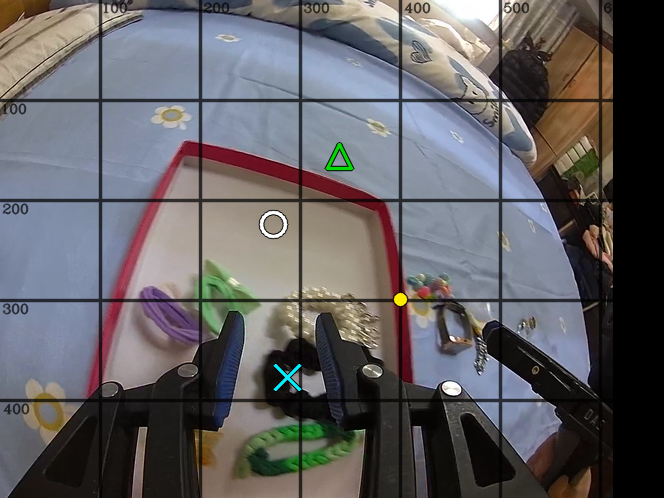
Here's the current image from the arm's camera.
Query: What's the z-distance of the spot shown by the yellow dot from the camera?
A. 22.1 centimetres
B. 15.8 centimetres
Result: A.
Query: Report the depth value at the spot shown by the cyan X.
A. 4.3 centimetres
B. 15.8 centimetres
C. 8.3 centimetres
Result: B.
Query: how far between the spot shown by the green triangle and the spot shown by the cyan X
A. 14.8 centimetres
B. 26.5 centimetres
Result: B.
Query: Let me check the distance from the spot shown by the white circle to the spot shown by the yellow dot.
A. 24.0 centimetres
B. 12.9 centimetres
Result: B.
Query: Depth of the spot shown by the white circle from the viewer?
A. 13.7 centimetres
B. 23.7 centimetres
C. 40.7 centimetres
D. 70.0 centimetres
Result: B.
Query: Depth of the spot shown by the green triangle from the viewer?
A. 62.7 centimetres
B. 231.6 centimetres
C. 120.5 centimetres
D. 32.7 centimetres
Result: D.
